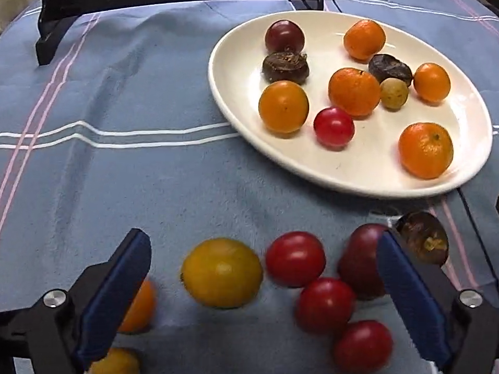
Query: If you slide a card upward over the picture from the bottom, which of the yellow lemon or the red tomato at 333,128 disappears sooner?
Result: the yellow lemon
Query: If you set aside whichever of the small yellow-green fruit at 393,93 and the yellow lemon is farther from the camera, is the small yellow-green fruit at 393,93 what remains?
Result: no
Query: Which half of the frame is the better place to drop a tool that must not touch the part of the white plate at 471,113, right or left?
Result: left
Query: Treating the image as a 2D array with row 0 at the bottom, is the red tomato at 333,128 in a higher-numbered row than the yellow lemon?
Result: yes
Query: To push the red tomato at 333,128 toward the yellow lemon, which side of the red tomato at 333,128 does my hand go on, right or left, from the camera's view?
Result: right
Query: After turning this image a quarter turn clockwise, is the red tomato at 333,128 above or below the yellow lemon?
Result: below
